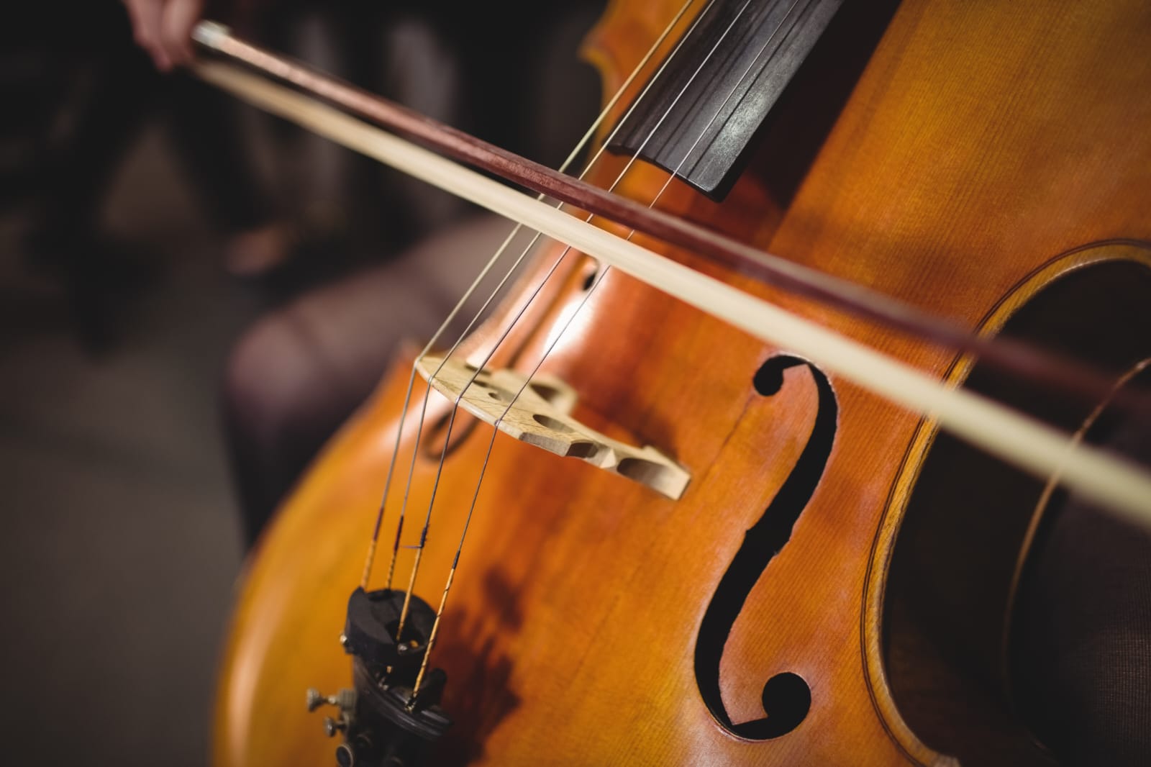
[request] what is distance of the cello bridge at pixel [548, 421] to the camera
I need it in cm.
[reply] 25.1 centimetres
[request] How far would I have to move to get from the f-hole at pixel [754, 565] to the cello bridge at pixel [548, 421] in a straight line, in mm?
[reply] 82 millimetres
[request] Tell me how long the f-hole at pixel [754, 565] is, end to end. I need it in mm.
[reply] 124 millimetres
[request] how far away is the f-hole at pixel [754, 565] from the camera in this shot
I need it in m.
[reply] 0.252 metres
